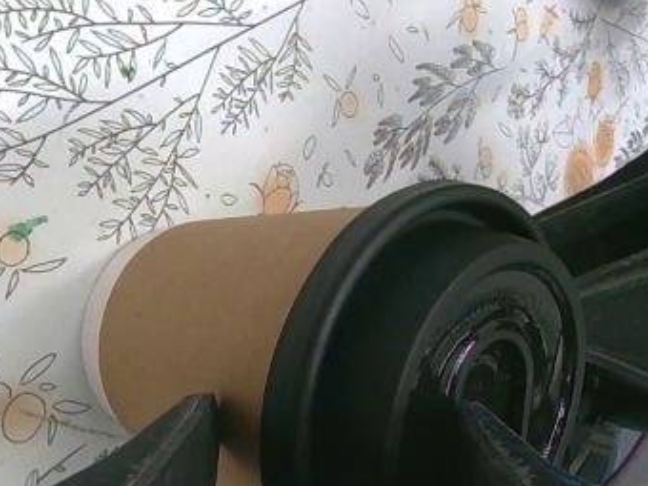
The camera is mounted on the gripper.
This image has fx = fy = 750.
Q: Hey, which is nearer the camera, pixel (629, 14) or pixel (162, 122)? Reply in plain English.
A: Looks like pixel (162, 122).
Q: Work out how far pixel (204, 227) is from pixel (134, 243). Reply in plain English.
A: Around 2.6 cm.
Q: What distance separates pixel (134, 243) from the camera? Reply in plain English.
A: Approximately 20.3 cm.
